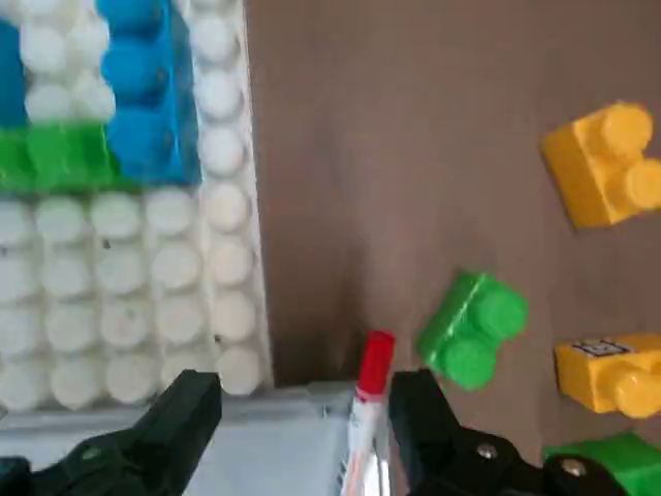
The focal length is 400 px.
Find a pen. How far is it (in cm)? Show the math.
Position in the image: (373, 368)
Edge pixels: (350, 410), (378, 417)
Size in pixels = sqrt((378 - 350)**2 + (417 - 410)**2) = 29 px
True size ~ 1.6 cm
Depth = focal length * true size / size in pixels = 400 * 1.6 / 29 = 22.1 cm
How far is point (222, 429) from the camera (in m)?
0.237
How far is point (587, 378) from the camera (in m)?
0.233
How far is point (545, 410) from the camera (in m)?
0.267
